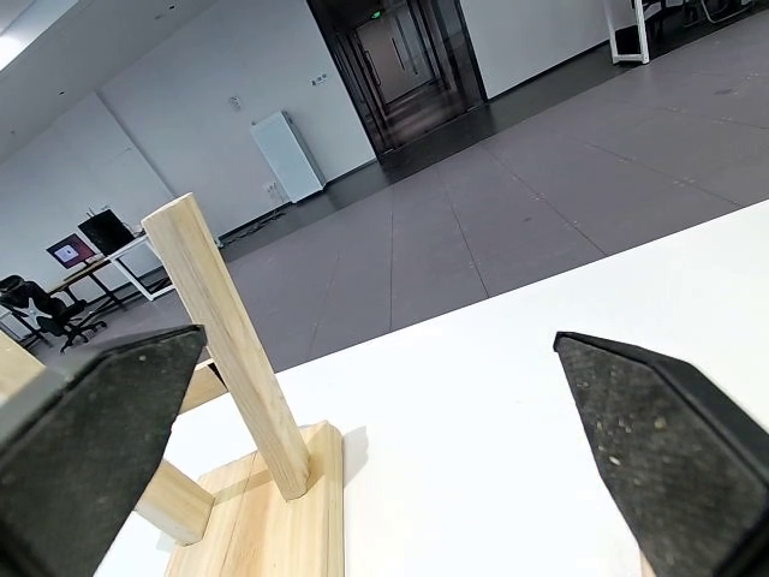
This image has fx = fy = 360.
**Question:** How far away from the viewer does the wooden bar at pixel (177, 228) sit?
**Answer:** About 20.4 cm.

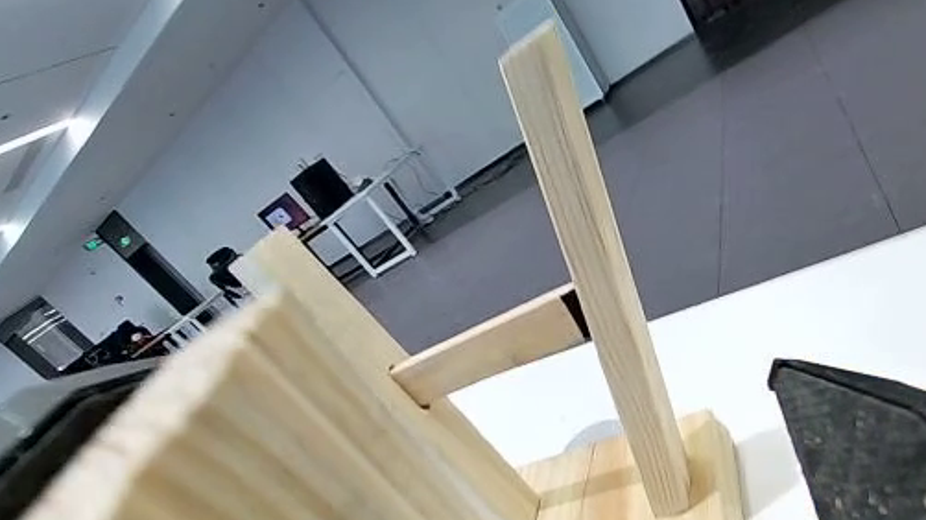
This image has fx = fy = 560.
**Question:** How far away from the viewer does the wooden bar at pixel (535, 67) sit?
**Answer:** About 17.8 cm.

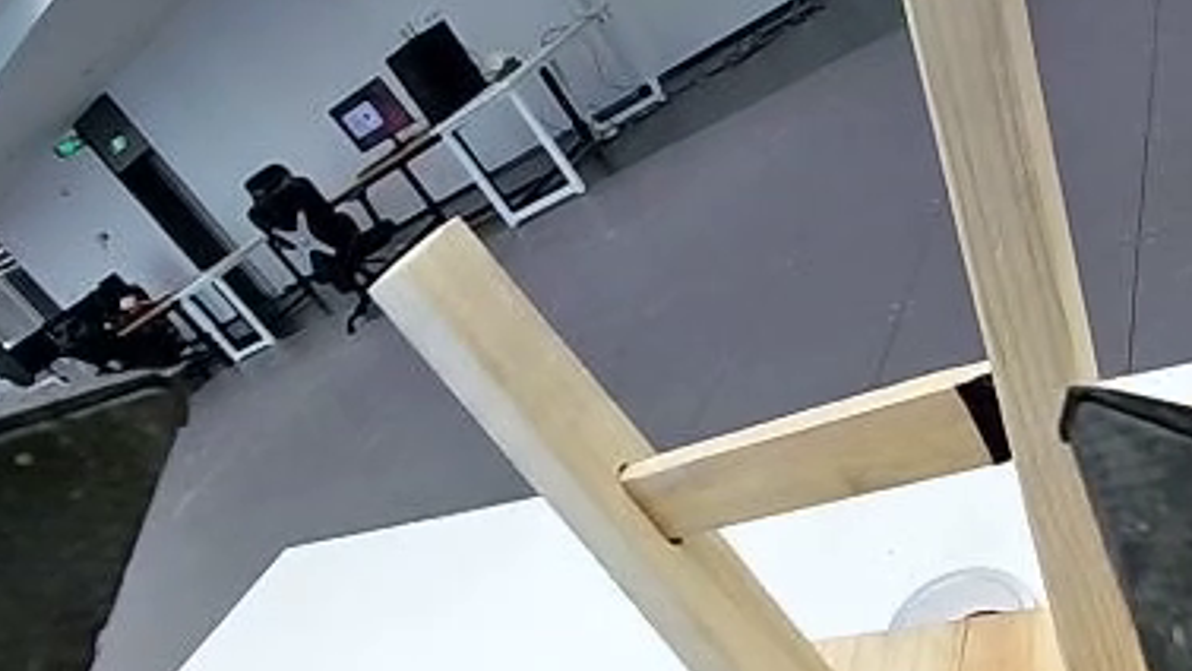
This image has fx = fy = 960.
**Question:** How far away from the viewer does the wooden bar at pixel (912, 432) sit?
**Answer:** About 23.3 cm.

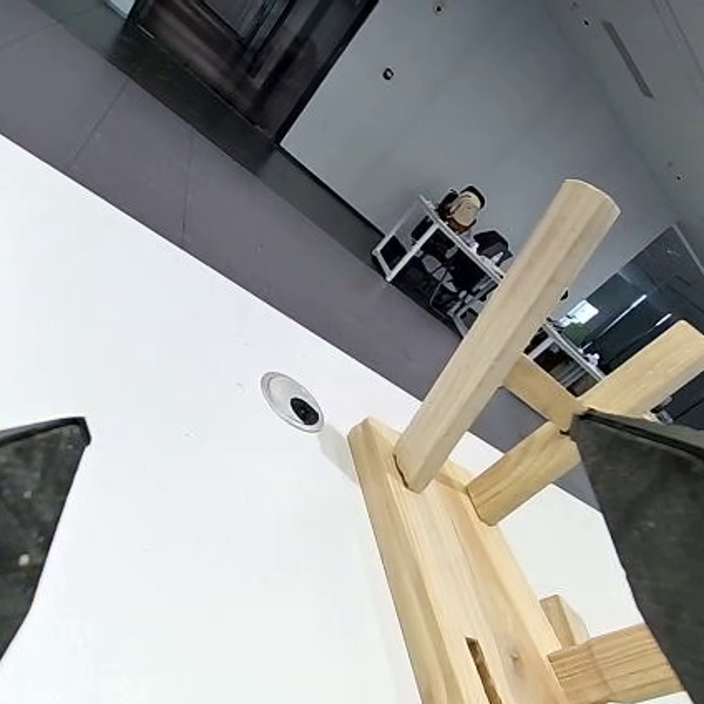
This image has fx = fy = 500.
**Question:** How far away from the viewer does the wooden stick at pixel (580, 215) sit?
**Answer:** About 28.6 cm.

